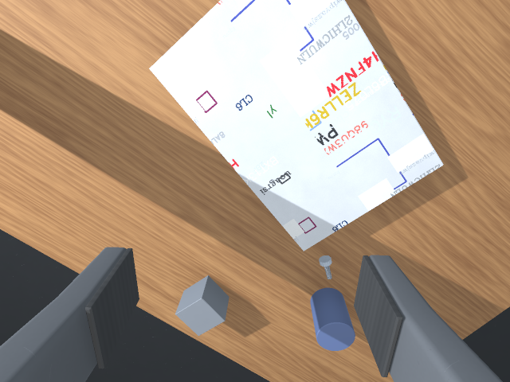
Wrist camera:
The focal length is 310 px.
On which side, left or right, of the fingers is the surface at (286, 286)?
right
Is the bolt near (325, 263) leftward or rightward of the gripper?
right
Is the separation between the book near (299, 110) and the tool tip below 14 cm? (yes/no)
no
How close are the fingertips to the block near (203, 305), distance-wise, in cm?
27.4
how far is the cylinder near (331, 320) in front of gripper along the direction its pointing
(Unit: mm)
175
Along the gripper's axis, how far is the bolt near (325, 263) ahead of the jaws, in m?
0.215
